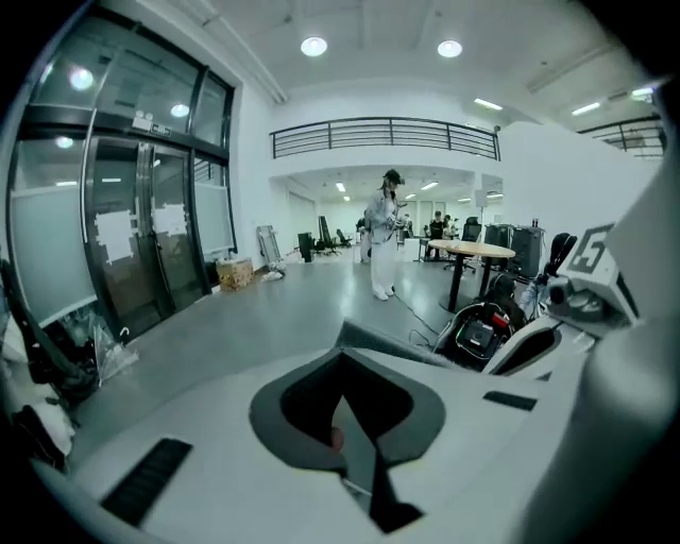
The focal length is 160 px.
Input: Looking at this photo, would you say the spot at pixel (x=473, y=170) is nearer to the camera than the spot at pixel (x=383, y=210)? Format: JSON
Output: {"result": false}
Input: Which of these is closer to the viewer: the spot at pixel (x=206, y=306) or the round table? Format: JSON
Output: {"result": "round table"}
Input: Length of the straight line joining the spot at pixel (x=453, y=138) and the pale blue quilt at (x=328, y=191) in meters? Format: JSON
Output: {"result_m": null}
